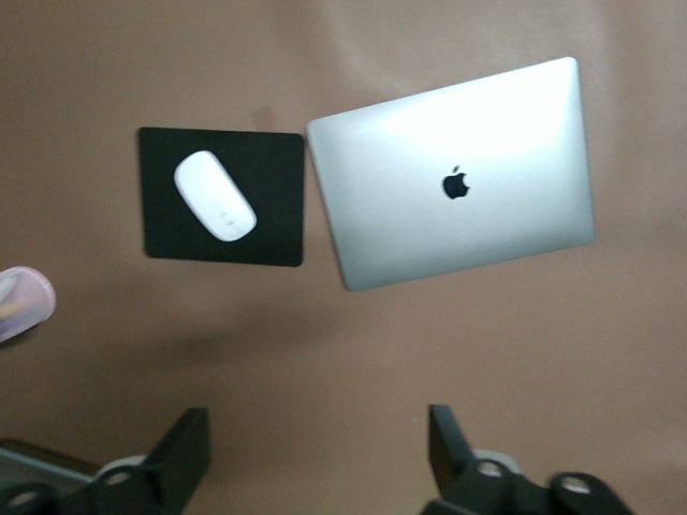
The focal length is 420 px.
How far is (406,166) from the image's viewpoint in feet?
1.59

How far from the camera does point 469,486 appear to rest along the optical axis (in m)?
0.10

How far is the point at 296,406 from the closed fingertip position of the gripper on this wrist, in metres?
0.44

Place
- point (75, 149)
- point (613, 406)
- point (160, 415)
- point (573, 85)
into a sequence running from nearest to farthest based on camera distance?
point (573, 85) → point (75, 149) → point (613, 406) → point (160, 415)

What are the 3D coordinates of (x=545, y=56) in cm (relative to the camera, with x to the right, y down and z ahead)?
(21.9, -22.6, 45.3)

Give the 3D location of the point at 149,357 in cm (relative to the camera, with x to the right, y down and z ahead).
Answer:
(-27.2, 13.2, 57.1)

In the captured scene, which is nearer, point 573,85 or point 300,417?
point 573,85

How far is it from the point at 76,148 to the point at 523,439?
694mm

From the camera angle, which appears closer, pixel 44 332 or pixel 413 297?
pixel 413 297

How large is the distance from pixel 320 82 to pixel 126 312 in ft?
1.28

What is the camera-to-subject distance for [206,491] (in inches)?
24.38

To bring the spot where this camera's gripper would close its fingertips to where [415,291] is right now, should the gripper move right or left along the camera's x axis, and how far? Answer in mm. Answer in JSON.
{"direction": "right", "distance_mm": 98}

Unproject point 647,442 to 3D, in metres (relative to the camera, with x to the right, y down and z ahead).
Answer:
(0.406, 0.243, 0.556)

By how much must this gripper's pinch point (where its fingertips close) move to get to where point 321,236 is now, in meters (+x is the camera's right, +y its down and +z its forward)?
(-0.021, -0.094, 0.352)

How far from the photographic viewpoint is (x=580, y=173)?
0.47 metres

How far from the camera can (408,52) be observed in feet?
1.51

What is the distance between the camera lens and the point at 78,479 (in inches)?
22.71

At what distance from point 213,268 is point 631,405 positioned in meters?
0.58

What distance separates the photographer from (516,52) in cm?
45.4

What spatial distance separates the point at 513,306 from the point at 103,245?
1.745 feet

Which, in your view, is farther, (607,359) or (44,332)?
(44,332)

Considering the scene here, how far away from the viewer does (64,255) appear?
543 mm

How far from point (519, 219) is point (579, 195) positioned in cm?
7.2

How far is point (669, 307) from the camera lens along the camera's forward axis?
51.1 cm

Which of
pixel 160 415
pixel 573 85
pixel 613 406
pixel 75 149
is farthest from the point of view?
pixel 160 415

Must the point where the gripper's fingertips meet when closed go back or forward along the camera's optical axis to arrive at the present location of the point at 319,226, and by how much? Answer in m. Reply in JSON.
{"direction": "forward", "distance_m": 0.349}

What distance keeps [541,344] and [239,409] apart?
41.6cm
